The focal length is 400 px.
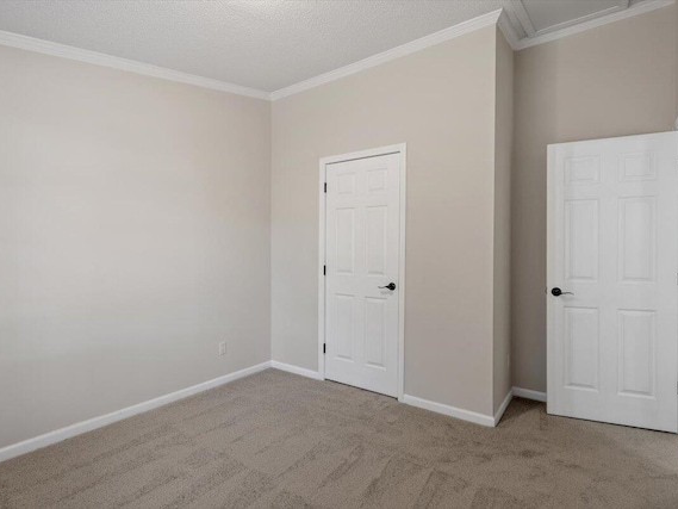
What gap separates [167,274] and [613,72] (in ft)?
12.6

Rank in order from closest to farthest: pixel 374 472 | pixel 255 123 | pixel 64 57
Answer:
1. pixel 374 472
2. pixel 64 57
3. pixel 255 123

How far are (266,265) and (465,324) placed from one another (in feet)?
7.13

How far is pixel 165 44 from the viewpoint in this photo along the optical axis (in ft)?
9.89

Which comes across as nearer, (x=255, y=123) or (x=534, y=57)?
(x=534, y=57)

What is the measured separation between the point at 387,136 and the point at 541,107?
124 cm

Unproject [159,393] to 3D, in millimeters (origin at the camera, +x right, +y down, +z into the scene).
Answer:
(-1543, 1194, 3427)

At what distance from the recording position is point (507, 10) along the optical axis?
9.12ft

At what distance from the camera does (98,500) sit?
2145mm

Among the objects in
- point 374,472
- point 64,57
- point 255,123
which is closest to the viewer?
point 374,472

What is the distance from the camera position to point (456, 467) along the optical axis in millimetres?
2405

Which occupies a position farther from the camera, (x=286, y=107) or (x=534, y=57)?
(x=286, y=107)

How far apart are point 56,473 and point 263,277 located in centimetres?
234

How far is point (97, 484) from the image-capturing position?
7.49ft

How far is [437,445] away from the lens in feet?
8.75

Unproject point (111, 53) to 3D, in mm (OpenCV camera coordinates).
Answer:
(-1752, -1550, 3068)

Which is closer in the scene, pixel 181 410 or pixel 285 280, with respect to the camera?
pixel 181 410

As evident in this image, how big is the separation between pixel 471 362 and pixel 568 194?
145 cm

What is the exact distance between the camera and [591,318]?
3014 mm

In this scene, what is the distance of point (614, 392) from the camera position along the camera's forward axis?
9.66ft

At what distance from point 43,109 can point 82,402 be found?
215cm

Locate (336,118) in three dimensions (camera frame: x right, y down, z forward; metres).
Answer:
(-0.02, -1.27, 3.76)

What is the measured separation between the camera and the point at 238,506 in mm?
2094
